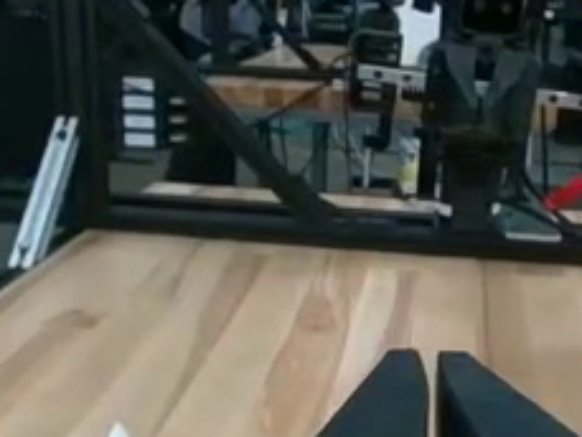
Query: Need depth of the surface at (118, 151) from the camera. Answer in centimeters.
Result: 80.3
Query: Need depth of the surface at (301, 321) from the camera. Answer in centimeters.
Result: 60.9
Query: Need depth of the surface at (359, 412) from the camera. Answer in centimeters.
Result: 8.3
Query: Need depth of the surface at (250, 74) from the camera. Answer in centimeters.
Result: 195.2
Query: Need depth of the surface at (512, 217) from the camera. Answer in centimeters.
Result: 76.8
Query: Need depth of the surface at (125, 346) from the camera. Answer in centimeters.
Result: 56.8
